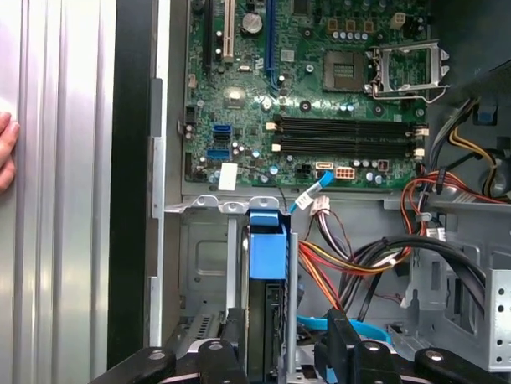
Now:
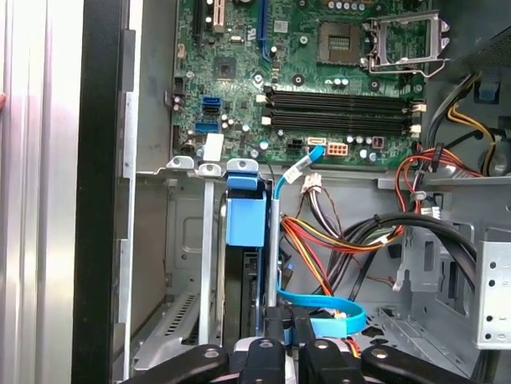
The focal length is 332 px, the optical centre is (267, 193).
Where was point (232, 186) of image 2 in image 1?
[254, 223]
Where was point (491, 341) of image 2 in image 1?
[502, 364]
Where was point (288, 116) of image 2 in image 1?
[297, 141]
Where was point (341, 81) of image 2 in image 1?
[346, 107]
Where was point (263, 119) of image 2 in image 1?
[273, 146]
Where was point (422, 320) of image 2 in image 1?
[430, 336]
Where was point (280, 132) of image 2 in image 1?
[289, 158]
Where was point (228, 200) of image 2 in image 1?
[251, 236]
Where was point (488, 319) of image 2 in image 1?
[499, 342]
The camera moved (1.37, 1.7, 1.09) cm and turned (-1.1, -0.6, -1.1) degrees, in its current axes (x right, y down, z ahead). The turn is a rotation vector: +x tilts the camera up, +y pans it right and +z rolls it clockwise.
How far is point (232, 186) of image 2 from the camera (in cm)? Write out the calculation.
In image 1: (254, 223)
Lens distortion: small
Without the rotation = (254, 223) rotated by (1.1, 0.6, 1.1) degrees = (257, 216)
Parallax in y = 216 - 186 = 30 px
Pixels from centre = 216 - 193 = 23 px
Depth = (focal length · move down - pixels from centre · move ahead) / parallax = (332 · 1.7 - 23 · 1.09) / 30 = (564.4 - 25.07) / 30 = 539.33 / 30 = 18.0 cm
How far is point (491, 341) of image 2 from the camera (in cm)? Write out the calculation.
In image 1: (502, 364)
Lens distortion: small
Without the rotation = (502, 364) rotated by (1.1, 0.6, 1.1) degrees = (502, 362)
Parallax in y = 362 - 341 = 21 px
Pixels from centre = 362 - 193 = 169 px
Depth = (focal length · move down - pixels from centre · move ahead) / parallax = (332 · 1.7 - 169 · 1.09) / 21 = (564.4 - 184.21) / 21 = 380.19 / 21 = 18.1 cm
